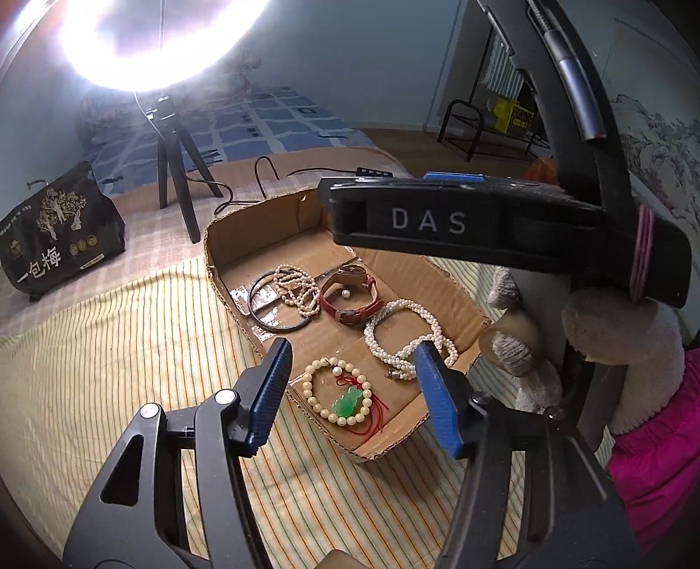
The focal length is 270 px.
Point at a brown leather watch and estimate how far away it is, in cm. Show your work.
Position in the image: (351, 275)
Edges: (330, 275), (371, 316)
Apparent size = sqrt((371 - 330)**2 + (316 - 275)**2) = 58 px
Physical size ~ 6.1 cm
Distance = focal length * physical size / apparent size = 270 * 6.1 / 58 = 28.4 cm
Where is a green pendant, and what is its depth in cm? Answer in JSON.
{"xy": [344, 408], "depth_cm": 20.4}
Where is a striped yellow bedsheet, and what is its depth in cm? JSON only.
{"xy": [159, 338], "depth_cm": 22.4}
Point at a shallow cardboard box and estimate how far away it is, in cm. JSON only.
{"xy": [246, 244], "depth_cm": 29.8}
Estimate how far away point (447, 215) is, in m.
0.069
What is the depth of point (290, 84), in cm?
128.7
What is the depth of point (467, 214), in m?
0.066
